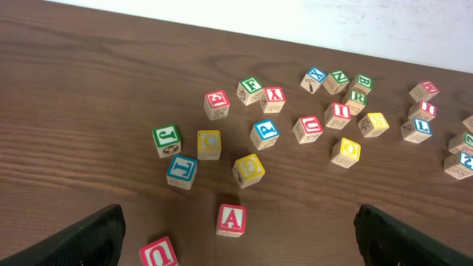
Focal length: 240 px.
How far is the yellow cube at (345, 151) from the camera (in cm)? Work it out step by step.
Physical size ≈ 4.2 cm
Opposite edges: (340, 166), (351, 140)
Size in the image = √((351 - 340)² + (166 - 140)²) = 28 px
Distance = focal length · physical size / size in the image = 240 · 4.2 / 28 = 36.0 cm
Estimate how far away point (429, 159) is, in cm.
40.9
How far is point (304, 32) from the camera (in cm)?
49.5
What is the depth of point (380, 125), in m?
0.39
